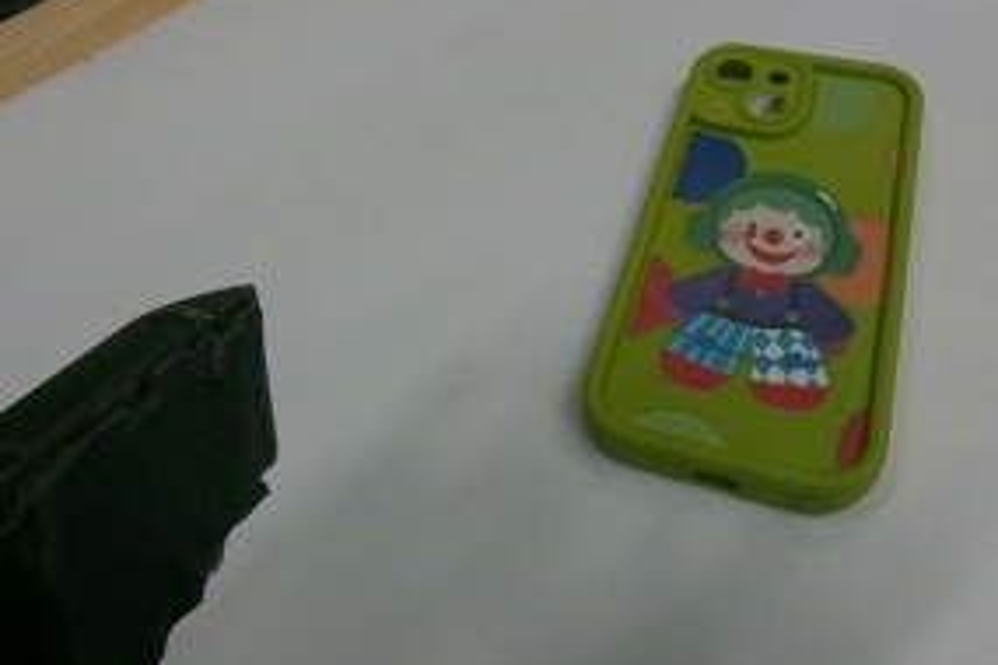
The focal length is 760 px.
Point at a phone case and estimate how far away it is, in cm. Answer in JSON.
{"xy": [740, 369], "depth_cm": 19.5}
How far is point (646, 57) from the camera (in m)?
0.280
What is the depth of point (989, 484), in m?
0.184
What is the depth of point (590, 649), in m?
0.172
